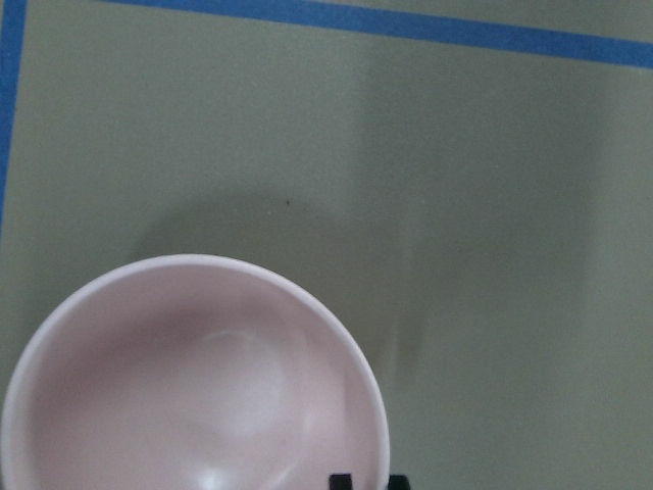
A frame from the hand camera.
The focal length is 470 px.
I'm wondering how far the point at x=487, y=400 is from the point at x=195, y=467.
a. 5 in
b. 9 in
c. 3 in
a
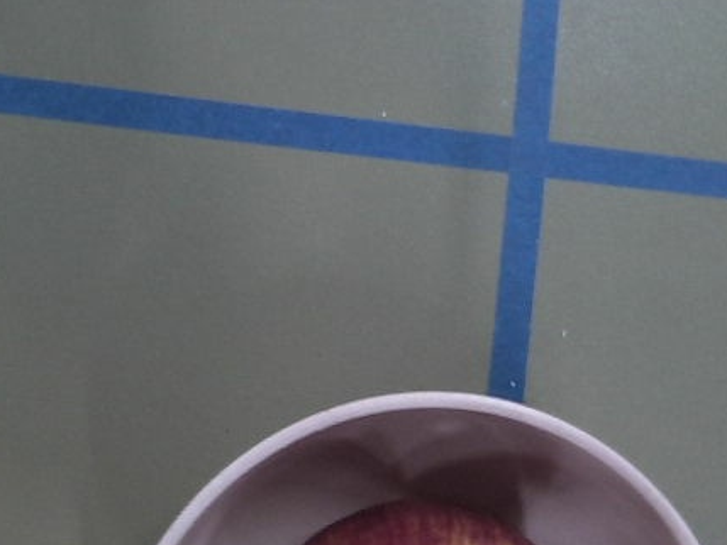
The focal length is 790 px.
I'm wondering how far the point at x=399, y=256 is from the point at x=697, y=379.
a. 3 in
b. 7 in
a
